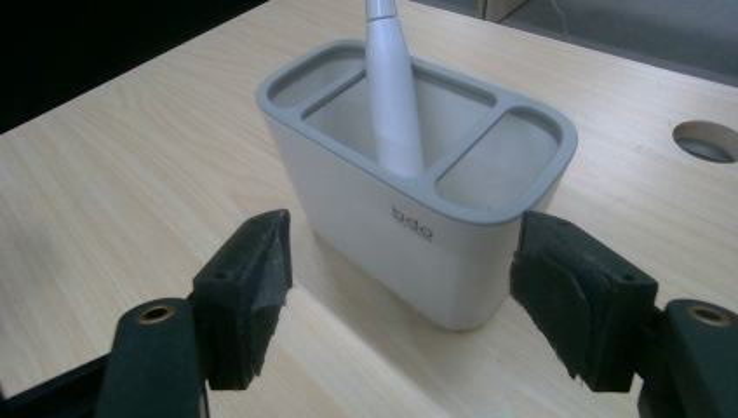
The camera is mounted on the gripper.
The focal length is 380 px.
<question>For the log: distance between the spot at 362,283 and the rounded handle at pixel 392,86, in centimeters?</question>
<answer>The spot at 362,283 and the rounded handle at pixel 392,86 are 12.6 centimeters apart.</answer>
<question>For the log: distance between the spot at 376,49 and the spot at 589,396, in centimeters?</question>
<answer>The spot at 376,49 and the spot at 589,396 are 20.8 centimeters apart.</answer>
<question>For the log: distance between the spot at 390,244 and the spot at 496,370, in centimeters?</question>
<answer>The spot at 390,244 and the spot at 496,370 are 9.6 centimeters apart.</answer>
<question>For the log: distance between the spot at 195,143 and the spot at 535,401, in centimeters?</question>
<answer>The spot at 195,143 and the spot at 535,401 are 33.3 centimeters apart.</answer>
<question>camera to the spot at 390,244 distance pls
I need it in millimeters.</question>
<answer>In this image, the depth of the spot at 390,244 is roughly 186 millimeters.</answer>
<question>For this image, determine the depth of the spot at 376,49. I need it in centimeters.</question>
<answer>Looking through the camera, the spot at 376,49 is about 18.1 centimeters away.</answer>
